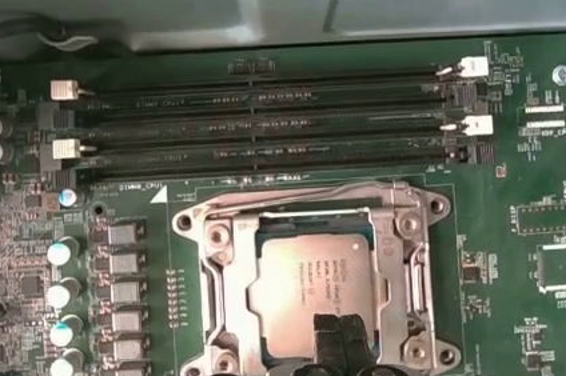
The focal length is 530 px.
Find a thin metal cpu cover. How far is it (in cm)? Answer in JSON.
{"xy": [267, 298], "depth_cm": 18.8}
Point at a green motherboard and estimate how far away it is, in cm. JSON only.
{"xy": [44, 176], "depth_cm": 19.6}
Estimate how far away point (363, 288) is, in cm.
18.9
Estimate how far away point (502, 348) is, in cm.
19.6
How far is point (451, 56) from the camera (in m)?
0.20
